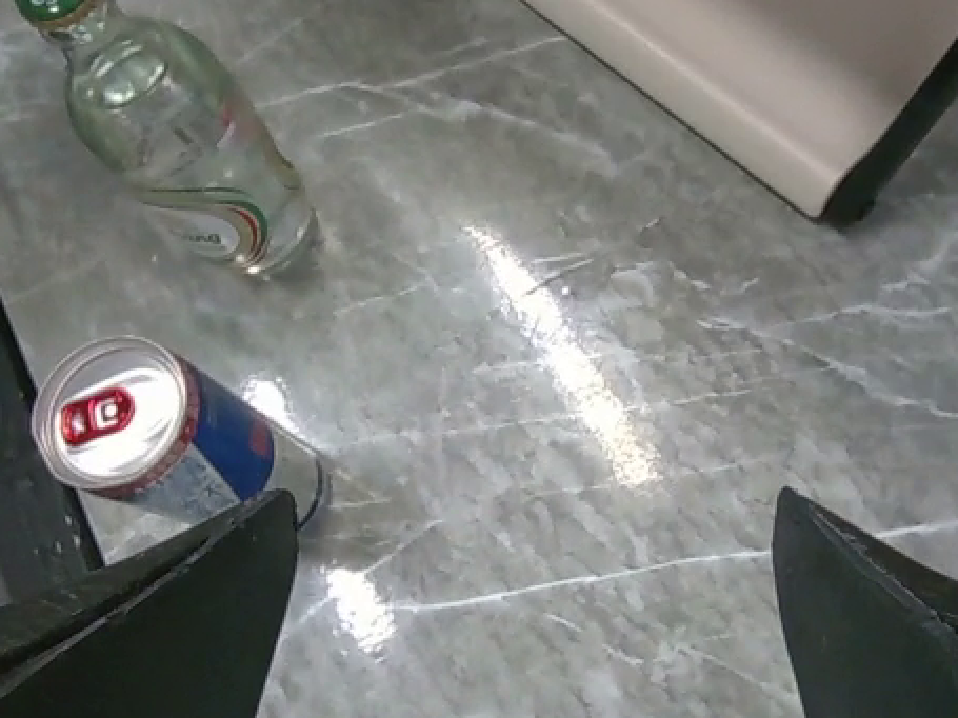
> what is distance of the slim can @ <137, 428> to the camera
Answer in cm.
26.1 centimeters.
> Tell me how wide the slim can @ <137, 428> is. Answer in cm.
5.1 centimeters.
